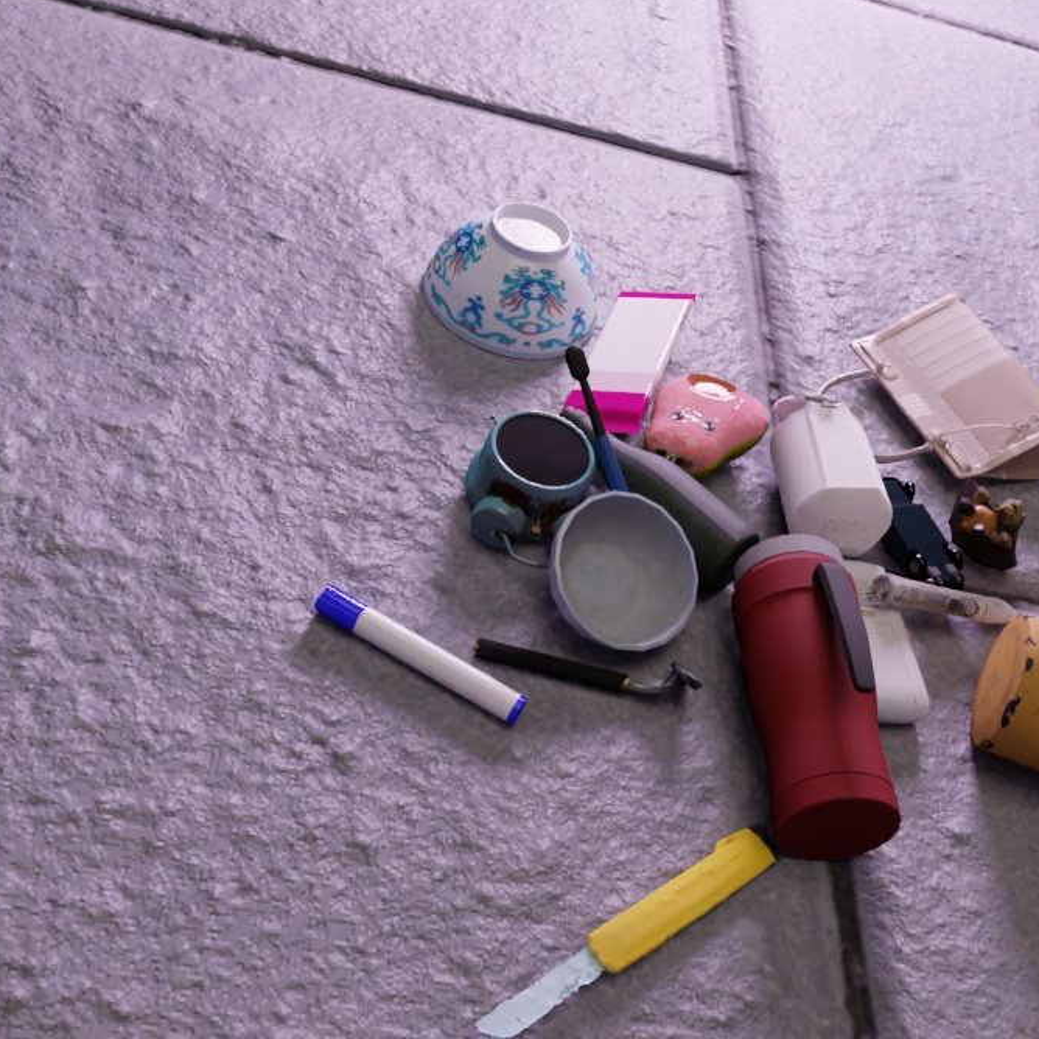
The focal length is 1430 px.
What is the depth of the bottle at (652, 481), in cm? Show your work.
Opposite edges: (578, 409), (720, 591)
Physical size across the view ≈ 16.4 cm
Apparent size = √((720 - 578)² + (591 - 409)²) = 231 px
Distance = focal length × physical size / apparent size = 1430 × 16.4 / 231 = 101.5 cm
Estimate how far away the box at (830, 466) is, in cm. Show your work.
Opposite edges: (811, 396), (850, 558)
Physical size across the view ≈ 12.4 cm
Apparent size = √((850 - 811)² + (558 - 396)²) = 167 px
Distance = focal length × physical size / apparent size = 1430 × 12.4 / 167 = 106.2 cm
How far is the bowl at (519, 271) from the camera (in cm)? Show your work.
Opposite edges: (419, 284), (596, 285)
Physical size across the view ≈ 14.0 cm
Apparent size = √((596 - 419)² + (285 - 284)²) = 177 px
Distance = focal length × physical size / apparent size = 1430 × 14.0 / 177 = 113.1 cm
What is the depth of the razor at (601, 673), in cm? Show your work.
Opposite edges: (475, 656), (702, 685)
Physical size across the view ≈ 14.5 cm
Apparent size = √((702 - 475)² + (685 - 656)²) = 229 px
Distance = focal length × physical size / apparent size = 1430 × 14.5 / 229 = 90.5 cm
